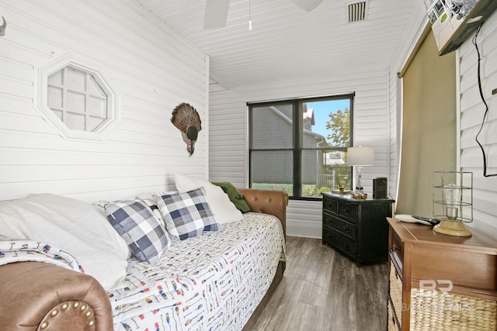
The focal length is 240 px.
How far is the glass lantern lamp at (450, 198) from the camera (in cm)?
122.9
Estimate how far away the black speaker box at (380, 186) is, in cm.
294.9
